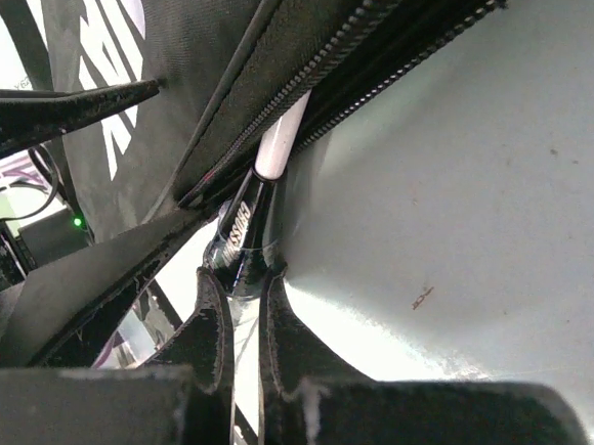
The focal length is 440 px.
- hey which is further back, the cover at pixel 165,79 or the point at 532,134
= cover at pixel 165,79
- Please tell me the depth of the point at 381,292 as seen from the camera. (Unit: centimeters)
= 11.5
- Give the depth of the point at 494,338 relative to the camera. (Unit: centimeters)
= 9.3
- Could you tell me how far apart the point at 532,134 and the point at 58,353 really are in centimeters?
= 12.1
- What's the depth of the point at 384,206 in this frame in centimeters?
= 10.0
